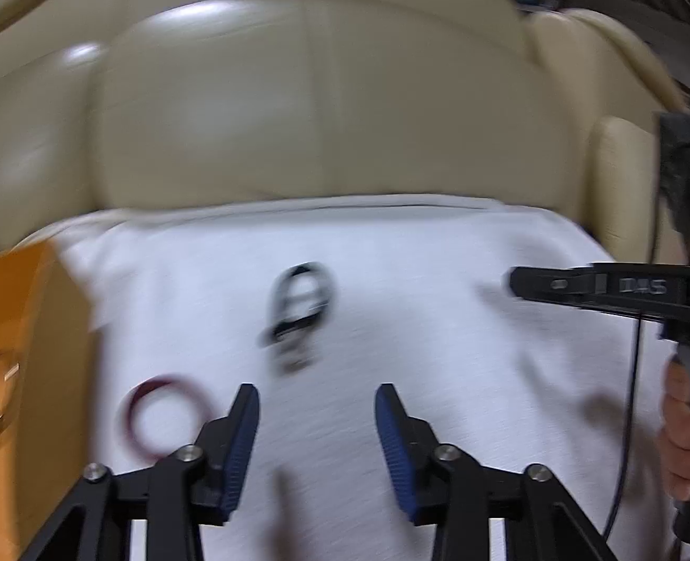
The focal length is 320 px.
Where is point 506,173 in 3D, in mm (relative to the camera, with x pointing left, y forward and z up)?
(-200, 349, 134)

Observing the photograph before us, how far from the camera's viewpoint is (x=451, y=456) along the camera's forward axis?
0.074 metres

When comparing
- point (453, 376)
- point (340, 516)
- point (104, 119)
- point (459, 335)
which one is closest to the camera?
point (340, 516)

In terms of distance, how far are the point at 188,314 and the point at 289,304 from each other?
6.4 cm

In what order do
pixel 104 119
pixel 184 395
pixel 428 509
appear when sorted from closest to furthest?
pixel 428 509 → pixel 184 395 → pixel 104 119

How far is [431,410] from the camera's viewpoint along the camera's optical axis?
0.516ft

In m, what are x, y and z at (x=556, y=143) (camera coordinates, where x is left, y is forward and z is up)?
(-0.320, 0.377, 0.210)

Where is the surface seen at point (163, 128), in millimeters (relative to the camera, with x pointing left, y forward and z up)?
(163, 243, 146)

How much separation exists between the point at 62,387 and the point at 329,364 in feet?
0.468

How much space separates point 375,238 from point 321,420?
0.521ft

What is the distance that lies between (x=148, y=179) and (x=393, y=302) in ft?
0.805

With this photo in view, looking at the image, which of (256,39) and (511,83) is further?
(511,83)

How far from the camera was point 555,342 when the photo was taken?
0.688ft

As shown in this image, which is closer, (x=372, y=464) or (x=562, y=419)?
(x=372, y=464)

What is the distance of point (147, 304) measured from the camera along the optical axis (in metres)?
0.185

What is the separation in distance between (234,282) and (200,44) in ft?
0.809

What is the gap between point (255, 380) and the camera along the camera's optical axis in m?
0.157

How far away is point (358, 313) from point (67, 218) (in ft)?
1.043

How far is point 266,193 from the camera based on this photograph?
0.278 meters

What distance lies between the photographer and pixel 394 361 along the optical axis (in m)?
0.177

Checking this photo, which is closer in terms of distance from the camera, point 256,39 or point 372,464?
point 372,464

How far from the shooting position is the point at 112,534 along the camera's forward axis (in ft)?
0.136

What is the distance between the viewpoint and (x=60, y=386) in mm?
102
